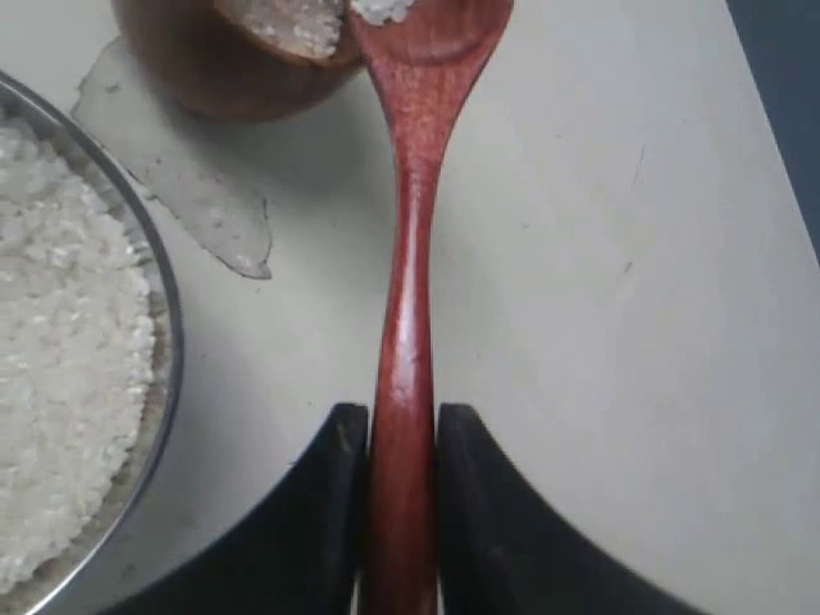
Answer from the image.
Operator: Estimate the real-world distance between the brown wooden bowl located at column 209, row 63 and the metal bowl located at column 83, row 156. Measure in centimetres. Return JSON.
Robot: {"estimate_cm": 4.3}
